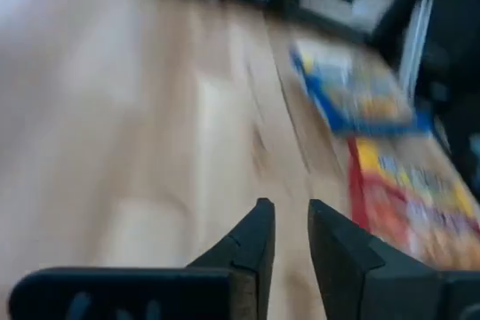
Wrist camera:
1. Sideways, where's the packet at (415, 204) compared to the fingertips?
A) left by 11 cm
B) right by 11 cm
B) right by 11 cm
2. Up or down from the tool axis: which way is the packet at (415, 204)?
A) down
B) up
A) down
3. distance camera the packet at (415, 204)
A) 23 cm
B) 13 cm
A) 23 cm
